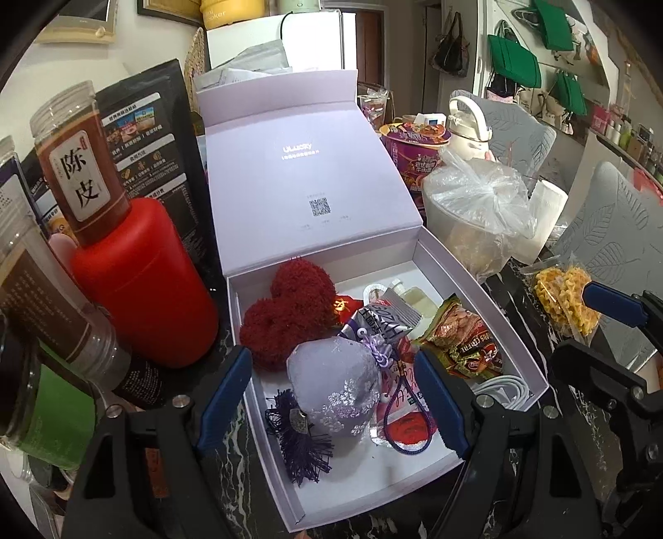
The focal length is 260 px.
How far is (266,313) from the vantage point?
8.29 inches

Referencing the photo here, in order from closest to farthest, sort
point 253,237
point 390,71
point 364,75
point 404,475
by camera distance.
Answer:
point 404,475 → point 253,237 → point 390,71 → point 364,75

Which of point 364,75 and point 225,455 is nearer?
point 225,455

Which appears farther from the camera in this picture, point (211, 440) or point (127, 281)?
point (127, 281)

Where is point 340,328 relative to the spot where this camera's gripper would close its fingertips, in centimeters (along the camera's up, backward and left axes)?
(-0.7, -8.7, -0.9)

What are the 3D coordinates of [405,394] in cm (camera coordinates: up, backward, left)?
(-9.5, -19.2, -6.3)

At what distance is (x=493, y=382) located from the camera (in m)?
0.18

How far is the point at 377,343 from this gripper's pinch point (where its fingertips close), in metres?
0.05

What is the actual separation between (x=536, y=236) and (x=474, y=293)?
0.18 metres

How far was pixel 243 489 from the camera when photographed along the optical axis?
150 mm

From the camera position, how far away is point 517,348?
17.4 cm

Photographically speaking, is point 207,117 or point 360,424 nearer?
point 360,424

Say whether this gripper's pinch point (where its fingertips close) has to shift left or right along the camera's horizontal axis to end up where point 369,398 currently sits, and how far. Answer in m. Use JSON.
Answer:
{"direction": "right", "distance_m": 0.024}

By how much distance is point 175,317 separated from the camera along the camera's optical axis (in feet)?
0.61

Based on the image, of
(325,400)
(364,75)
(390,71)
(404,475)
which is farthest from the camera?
(364,75)

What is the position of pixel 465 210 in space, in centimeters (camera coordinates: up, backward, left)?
(7.7, -24.1, -14.7)

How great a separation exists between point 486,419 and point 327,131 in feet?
1.09

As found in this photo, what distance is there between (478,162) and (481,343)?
250mm

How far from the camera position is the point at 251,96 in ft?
0.86

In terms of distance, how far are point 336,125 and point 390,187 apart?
4.60 inches

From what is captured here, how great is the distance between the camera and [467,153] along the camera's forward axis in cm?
37.0

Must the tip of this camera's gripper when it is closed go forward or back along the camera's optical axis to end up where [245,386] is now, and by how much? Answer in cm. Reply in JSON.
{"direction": "back", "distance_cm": 2.7}

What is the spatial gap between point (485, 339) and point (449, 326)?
0.113 ft

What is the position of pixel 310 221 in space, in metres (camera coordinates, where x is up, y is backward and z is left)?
(0.061, -0.254, 0.020)

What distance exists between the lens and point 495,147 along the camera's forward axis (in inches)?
20.70

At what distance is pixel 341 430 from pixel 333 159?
0.27m

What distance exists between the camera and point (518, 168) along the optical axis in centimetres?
45.8
